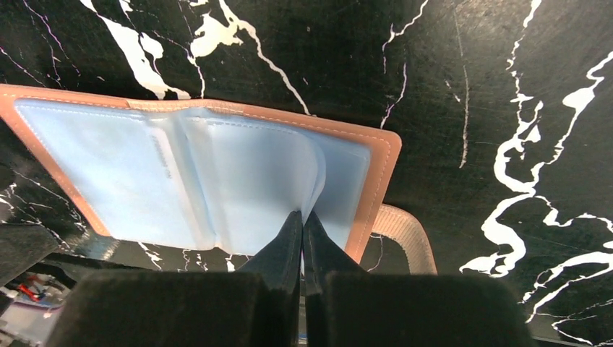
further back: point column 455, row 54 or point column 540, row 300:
point column 540, row 300
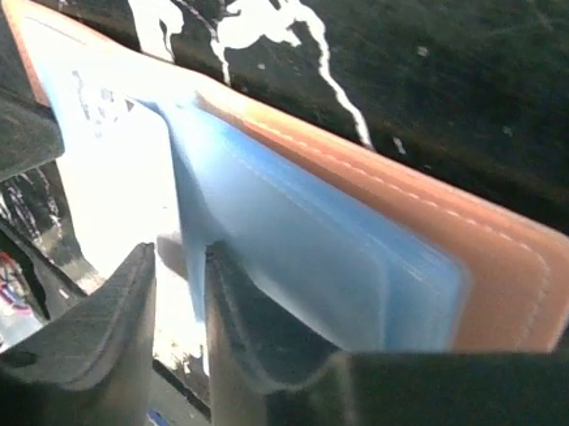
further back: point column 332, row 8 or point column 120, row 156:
point column 120, row 156
